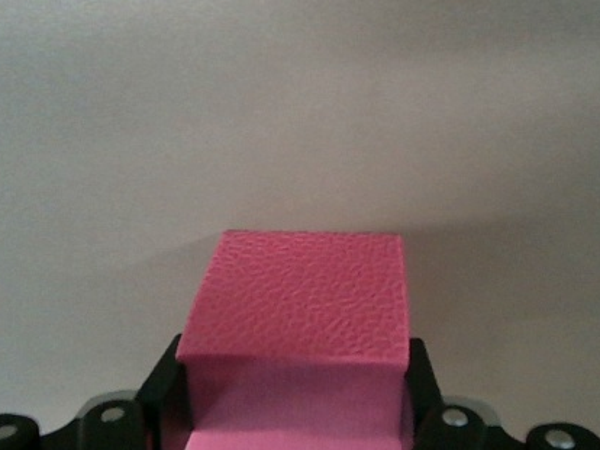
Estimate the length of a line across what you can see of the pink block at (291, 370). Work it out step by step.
Actual size ≈ 5.3 cm
Edge pixels: (187, 370), (405, 370)
Size in the image = 405 - 187 = 218 px
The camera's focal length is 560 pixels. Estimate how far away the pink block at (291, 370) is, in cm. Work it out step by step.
Depth = focal length · actual size / size in the image = 560 · 5.3 / 218 = 13.6 cm
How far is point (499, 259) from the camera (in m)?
0.188
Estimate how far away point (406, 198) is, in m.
0.182
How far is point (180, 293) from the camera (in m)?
0.201
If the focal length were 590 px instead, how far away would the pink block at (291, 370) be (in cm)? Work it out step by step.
Depth = focal length · actual size / size in the image = 590 · 5.3 / 218 = 14.3 cm
